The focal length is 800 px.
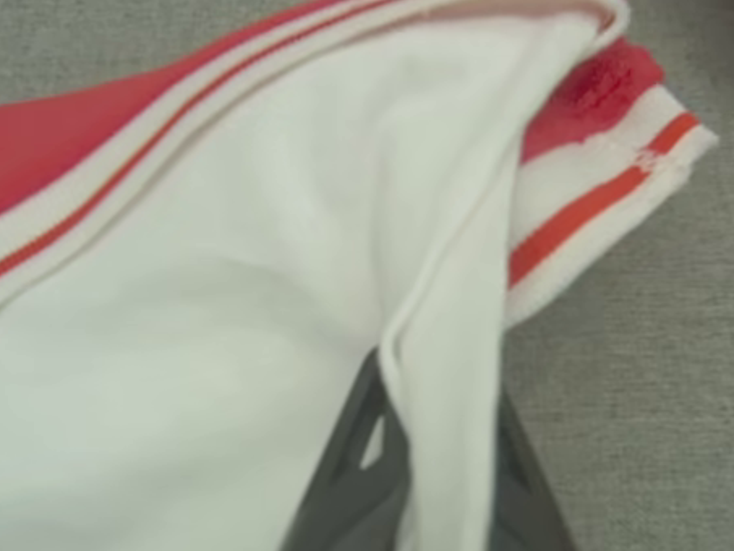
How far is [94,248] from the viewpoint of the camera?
0.503 feet

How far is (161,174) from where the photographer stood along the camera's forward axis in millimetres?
153

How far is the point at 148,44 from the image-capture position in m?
0.200

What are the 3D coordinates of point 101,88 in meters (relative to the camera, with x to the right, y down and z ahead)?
(-0.060, -0.042, 0.183)

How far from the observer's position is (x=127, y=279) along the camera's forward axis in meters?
0.149

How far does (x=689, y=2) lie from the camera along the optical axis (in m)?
0.198

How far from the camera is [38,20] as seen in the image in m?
0.206

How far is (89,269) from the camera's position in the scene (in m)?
0.152

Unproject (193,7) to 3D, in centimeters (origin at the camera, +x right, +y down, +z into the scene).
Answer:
(-4.4, -6.7, 20.6)

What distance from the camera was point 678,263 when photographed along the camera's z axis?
16.4cm

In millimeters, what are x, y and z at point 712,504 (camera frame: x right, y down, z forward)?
(63, 42, 142)

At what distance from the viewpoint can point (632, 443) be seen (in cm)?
14.8
